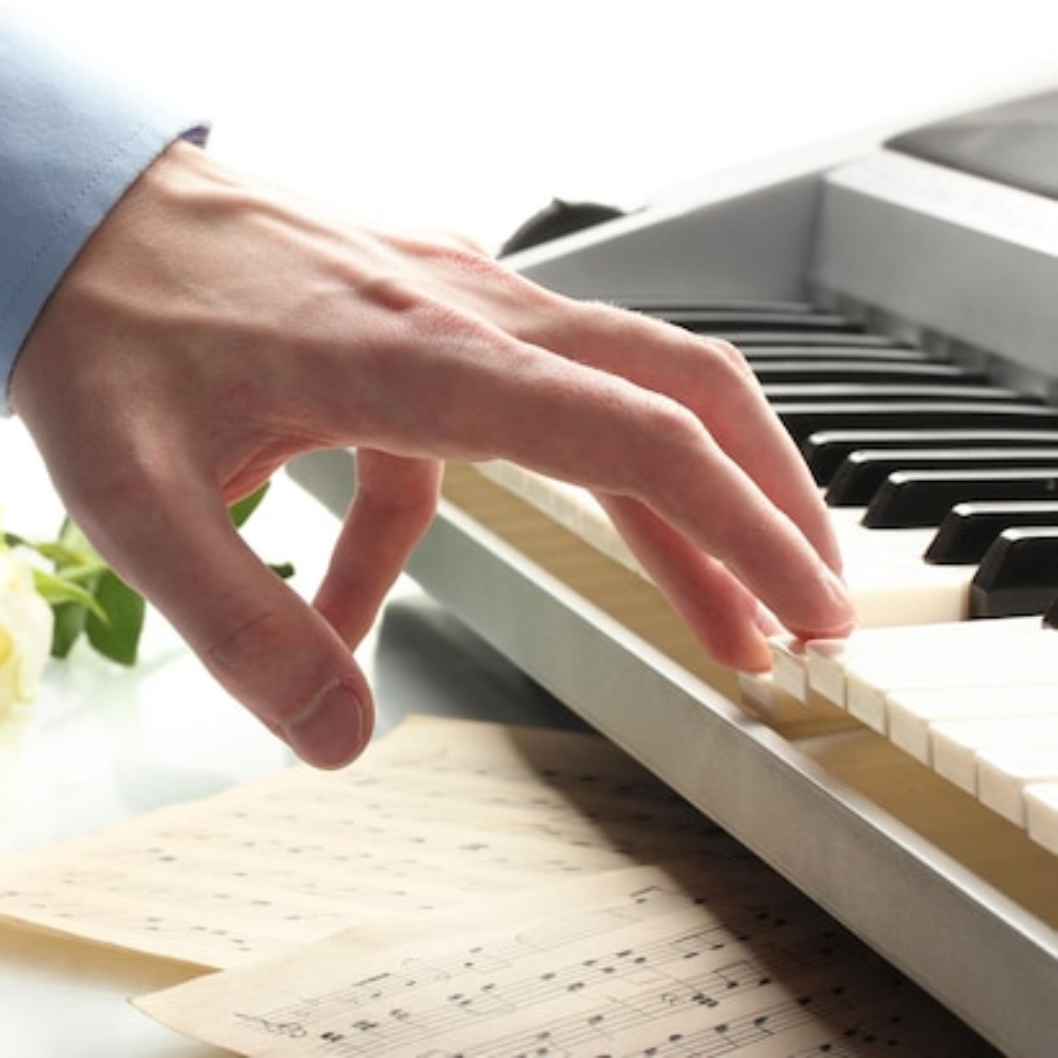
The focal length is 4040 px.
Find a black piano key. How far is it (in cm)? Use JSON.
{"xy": [892, 394], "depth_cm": 109.4}
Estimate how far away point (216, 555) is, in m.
0.849
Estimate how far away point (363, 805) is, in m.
1.031
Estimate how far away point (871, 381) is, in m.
1.120
